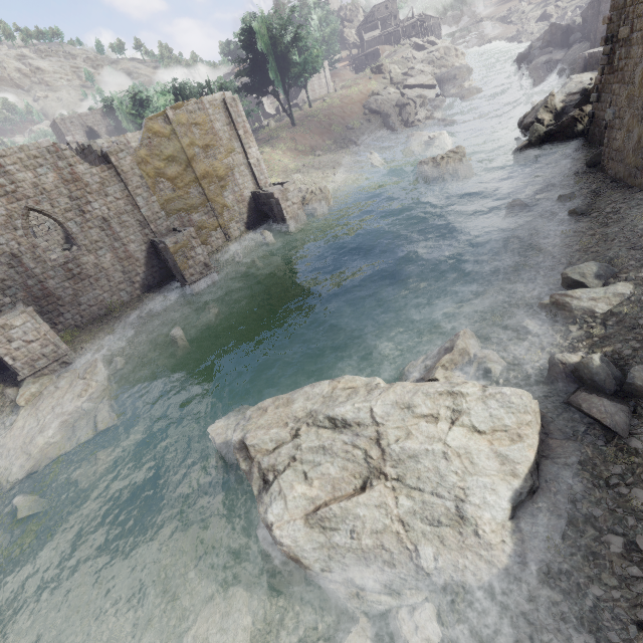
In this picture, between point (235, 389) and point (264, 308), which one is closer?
point (235, 389)

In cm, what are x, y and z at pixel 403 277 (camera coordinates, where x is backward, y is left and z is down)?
(-1759, -448, -239)

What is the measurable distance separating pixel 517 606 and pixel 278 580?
17.3 ft

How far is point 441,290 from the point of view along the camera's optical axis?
1511 cm

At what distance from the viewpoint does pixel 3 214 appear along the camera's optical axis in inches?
673

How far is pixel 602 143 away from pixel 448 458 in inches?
834

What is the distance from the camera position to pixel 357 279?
18953 millimetres

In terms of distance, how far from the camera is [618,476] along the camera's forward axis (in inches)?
244

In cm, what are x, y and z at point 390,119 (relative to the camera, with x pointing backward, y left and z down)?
(-4947, -1059, -3115)

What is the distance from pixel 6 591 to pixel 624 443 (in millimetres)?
17460

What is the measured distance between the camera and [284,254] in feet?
77.6

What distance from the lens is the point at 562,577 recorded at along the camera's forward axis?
18.2ft

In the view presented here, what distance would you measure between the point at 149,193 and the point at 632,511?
26127 millimetres

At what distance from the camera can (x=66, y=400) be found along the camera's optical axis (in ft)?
49.2

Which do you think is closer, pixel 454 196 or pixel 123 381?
pixel 123 381

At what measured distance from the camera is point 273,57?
39.5 meters

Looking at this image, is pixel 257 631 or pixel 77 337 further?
pixel 77 337

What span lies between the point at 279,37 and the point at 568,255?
43.7 meters

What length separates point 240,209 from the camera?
2669 cm

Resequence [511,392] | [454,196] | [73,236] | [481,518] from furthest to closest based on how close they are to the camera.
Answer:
1. [454,196]
2. [73,236]
3. [511,392]
4. [481,518]

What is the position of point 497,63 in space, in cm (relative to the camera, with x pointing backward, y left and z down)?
(-6291, -3450, -5042)

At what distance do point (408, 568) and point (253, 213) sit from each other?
2660 centimetres

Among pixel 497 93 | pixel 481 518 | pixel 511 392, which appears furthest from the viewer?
pixel 497 93
